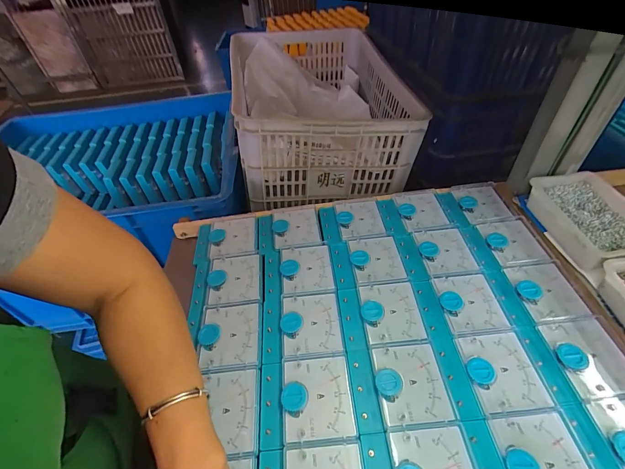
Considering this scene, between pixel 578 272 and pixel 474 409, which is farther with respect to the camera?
pixel 578 272

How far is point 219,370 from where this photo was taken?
1.391 feet

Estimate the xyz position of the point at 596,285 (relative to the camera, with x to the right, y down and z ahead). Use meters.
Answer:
(0.405, 0.073, 0.462)

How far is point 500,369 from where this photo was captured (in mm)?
398

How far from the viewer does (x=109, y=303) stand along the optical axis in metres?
0.28

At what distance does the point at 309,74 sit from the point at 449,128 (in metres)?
0.60

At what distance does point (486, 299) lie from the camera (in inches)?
18.32

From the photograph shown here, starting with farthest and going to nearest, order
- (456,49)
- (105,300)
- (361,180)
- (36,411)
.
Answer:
(361,180)
(456,49)
(105,300)
(36,411)

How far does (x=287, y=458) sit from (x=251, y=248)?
0.32 m

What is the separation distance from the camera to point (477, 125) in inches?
26.11

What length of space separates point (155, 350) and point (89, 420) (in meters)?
0.12

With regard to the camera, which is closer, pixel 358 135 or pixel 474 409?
pixel 474 409

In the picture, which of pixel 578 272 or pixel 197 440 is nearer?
pixel 197 440

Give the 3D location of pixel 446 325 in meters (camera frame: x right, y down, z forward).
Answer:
(0.185, 0.126, 0.449)

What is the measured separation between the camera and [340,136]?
0.67 meters

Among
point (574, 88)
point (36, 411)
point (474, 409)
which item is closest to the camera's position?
point (36, 411)

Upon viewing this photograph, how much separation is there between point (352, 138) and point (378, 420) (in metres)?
0.52

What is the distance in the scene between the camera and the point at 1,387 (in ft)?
0.56

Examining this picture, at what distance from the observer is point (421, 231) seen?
56.3cm

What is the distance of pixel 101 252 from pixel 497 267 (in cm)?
52.3

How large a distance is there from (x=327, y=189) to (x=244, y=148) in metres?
0.22

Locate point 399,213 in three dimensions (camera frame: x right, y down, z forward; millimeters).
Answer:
(159, -38, 596)

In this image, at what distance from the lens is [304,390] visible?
39.2cm
